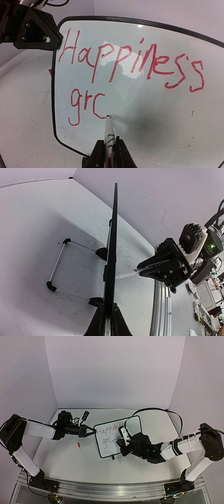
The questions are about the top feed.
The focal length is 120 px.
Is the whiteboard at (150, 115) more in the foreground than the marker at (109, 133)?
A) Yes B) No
B)
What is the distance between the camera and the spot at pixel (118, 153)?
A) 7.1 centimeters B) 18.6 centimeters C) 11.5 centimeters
A)
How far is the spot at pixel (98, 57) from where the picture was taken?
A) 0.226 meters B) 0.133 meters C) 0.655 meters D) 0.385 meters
B)
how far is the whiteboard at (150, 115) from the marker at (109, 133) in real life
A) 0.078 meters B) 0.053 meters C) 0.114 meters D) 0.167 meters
B)
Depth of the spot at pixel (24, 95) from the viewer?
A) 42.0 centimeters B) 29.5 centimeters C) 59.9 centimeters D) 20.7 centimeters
B)
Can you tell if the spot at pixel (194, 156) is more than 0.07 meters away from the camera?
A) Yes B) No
A)
